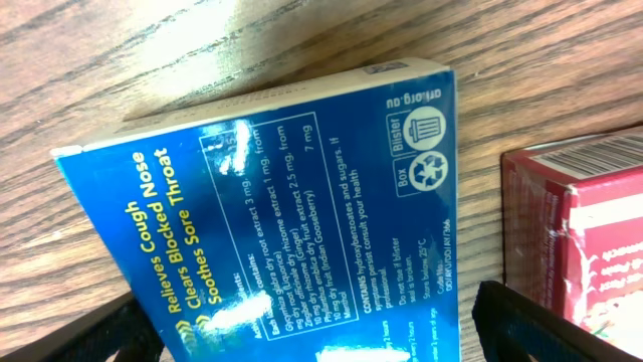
> Quick one: gripper-relative move to the blue box near (x=291, y=221), all three components?
[1] 0.5 cm to the left; 3.4 cm up; 1.2 cm back [2] 0.5 cm to the left; 3.4 cm down; 1.2 cm back
[1] 0.5 cm to the left; 3.4 cm up; 1.2 cm back
